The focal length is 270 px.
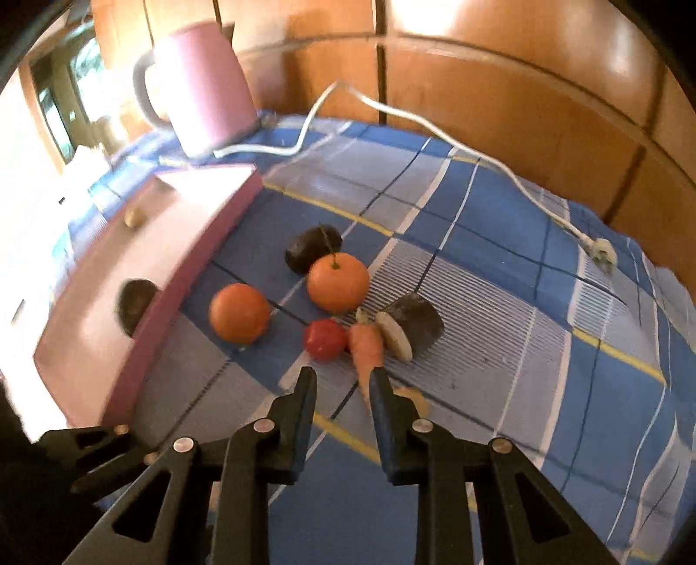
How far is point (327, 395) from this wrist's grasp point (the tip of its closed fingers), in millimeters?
31

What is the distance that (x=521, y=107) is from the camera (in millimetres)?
212

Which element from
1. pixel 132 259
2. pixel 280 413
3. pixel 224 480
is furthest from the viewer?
pixel 132 259

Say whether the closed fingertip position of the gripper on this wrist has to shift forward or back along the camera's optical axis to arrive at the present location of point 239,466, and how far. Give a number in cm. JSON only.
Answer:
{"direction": "back", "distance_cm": 7.2}

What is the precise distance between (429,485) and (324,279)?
0.432ft

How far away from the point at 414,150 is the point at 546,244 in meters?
0.200

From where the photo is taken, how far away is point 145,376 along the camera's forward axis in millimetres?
154

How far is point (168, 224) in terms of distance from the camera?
248 mm

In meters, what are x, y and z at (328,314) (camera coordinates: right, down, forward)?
(-0.010, 0.008, 0.182)

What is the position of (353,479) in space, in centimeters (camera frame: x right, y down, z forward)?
(0.6, 9.6, 12.4)

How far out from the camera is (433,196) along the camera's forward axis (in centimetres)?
24.7

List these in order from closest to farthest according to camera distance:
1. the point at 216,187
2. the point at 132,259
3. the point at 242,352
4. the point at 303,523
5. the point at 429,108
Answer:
the point at 303,523
the point at 242,352
the point at 132,259
the point at 216,187
the point at 429,108

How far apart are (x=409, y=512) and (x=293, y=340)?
0.130 m

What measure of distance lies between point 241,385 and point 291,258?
0.303 feet

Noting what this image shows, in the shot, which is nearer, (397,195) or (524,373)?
(524,373)

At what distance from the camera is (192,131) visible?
1.016 ft

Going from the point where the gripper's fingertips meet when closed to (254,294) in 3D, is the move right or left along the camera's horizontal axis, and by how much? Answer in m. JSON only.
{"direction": "left", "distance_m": 0.055}

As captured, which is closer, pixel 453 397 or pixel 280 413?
pixel 280 413

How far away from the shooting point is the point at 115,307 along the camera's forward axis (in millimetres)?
191

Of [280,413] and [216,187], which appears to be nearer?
[280,413]

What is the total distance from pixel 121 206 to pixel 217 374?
39.9cm

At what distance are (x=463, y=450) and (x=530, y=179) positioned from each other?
0.386m

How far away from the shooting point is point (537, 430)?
0.126m

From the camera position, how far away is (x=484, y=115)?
0.256m

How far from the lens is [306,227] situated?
0.754 feet

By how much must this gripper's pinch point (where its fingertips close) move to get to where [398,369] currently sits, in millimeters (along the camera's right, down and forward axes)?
(33, 4, 31)

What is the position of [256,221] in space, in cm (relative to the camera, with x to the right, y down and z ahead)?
(-8.2, -7.9, 23.9)
